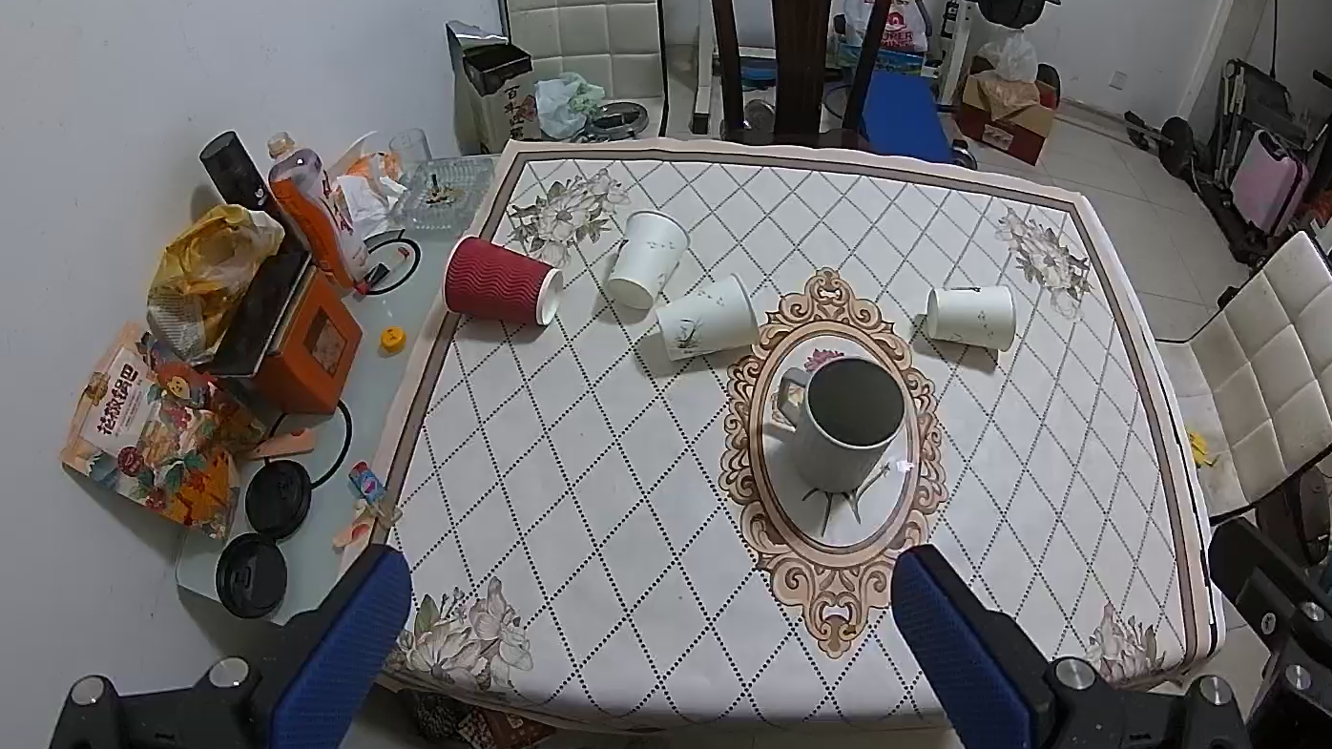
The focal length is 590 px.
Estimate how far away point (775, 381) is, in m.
0.57
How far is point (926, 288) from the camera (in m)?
0.62
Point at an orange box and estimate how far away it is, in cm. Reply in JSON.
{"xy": [300, 342], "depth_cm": 52.1}
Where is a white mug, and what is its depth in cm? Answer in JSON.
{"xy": [843, 420], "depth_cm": 47.3}
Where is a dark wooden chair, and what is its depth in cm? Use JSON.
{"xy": [796, 27], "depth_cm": 112.5}
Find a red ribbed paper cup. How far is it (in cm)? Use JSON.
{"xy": [500, 281], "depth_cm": 57.6}
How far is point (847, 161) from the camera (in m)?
0.75
